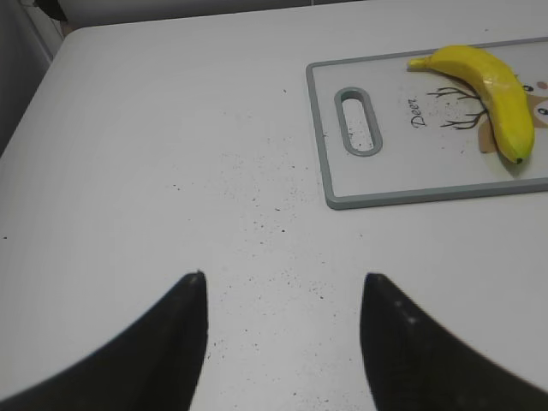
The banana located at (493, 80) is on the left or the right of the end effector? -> right
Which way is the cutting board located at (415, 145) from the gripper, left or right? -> right
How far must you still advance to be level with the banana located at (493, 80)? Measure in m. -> approximately 0.351 metres
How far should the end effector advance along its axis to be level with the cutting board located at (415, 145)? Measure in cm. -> approximately 32.3 centimetres
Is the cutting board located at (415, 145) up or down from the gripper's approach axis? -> down
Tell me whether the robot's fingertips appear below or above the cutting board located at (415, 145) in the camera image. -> below
